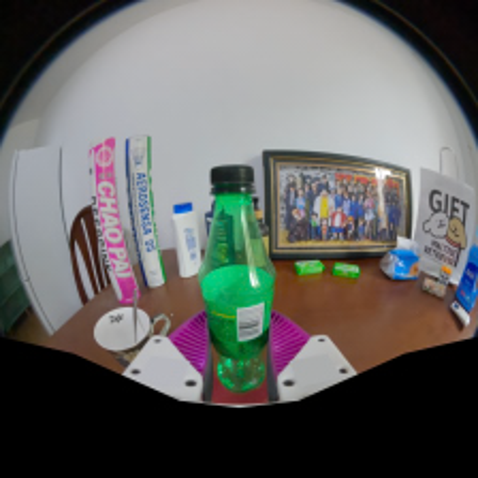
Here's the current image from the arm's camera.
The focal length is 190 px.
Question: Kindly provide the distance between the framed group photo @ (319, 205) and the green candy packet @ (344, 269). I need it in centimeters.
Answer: 22.1

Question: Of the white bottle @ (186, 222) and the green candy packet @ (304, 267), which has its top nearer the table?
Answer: green candy packet

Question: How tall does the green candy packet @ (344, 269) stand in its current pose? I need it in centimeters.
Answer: 2.4

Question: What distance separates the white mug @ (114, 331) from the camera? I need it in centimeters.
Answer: 21.3

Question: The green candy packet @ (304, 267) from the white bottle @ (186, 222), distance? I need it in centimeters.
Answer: 34.3

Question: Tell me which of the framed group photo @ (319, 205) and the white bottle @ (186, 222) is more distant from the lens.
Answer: framed group photo

